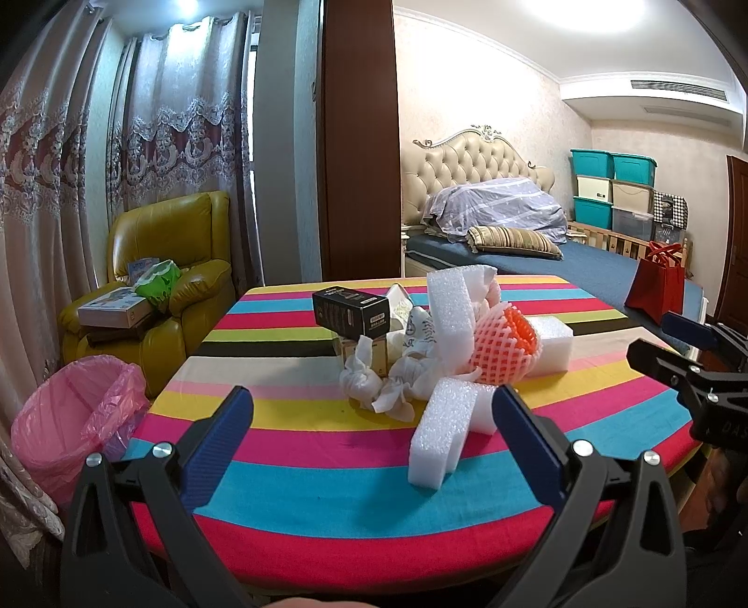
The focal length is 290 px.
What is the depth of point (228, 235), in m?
1.51
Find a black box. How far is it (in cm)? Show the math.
Location: (351, 313)
Edges: (345, 337), (355, 290)
Size in the image = √((355 − 345)² + (337 − 290)²) = 48 px
Real size ≈ 4.9 cm
Distance from the camera = focal length × real size ÷ size in the image = 290 × 4.9 ÷ 48 = 29.6 cm
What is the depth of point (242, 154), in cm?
147.7
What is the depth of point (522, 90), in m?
2.16
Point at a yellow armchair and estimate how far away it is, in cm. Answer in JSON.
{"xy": [185, 231], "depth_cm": 129.9}
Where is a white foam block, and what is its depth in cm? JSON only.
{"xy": [554, 334], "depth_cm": 28.5}
